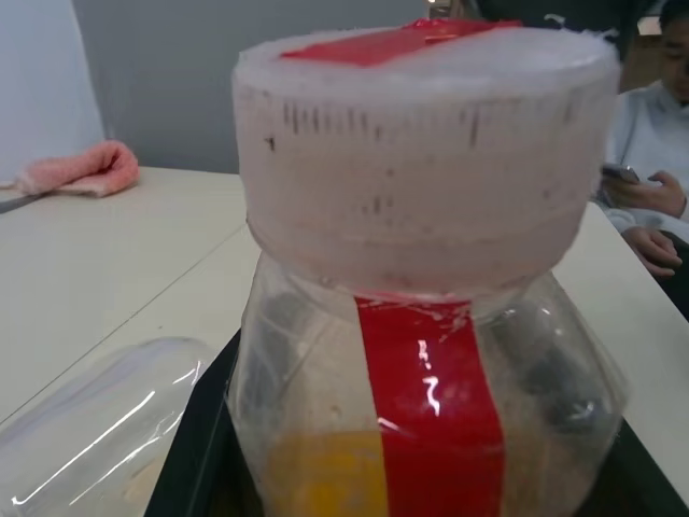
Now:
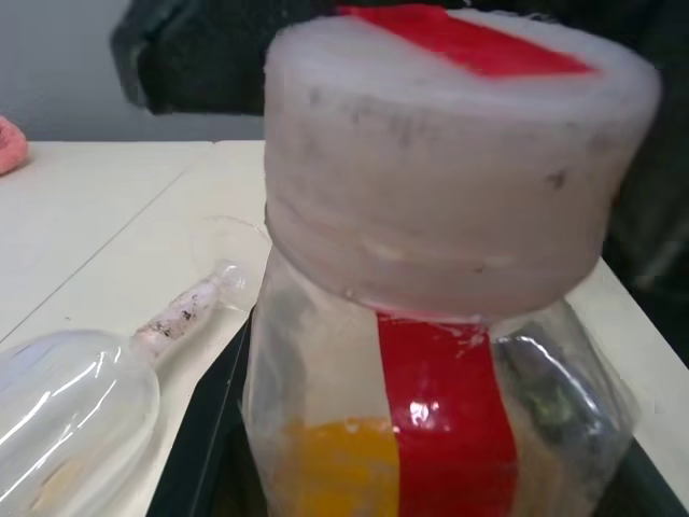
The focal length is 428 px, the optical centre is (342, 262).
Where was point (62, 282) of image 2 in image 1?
[155, 295]
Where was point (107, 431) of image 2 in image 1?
hidden
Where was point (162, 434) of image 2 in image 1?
hidden
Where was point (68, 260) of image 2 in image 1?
[162, 275]
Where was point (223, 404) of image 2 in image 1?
on the gripper
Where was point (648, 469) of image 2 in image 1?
on the gripper
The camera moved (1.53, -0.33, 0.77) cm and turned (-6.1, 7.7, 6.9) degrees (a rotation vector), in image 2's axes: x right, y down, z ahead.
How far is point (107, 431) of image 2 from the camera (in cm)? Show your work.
Same point in image 1: hidden, so can't triangulate
Depth ≈ 18.2 cm
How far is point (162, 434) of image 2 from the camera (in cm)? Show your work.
Same point in image 1: hidden, so can't triangulate
Depth ≈ 21.1 cm
